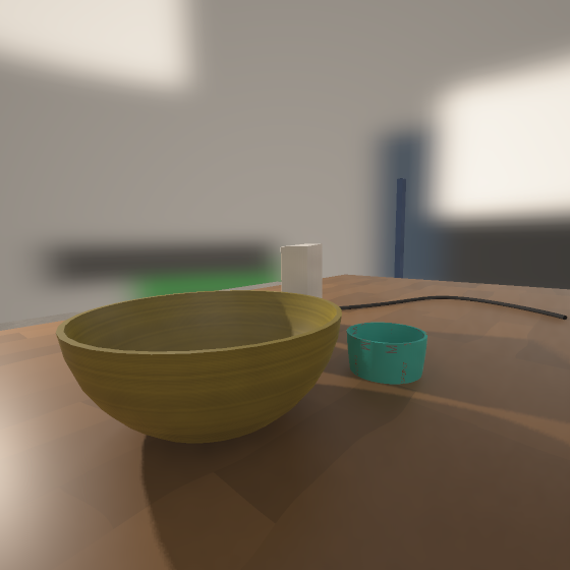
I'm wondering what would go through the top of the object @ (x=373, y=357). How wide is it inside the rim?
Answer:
0.056 m.
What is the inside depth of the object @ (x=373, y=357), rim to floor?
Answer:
0.025 m.
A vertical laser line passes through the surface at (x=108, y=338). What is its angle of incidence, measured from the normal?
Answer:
71 deg.
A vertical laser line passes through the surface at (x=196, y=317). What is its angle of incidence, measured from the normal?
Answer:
71 deg.
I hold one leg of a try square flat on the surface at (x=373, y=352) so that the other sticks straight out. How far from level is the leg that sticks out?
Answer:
4 deg.
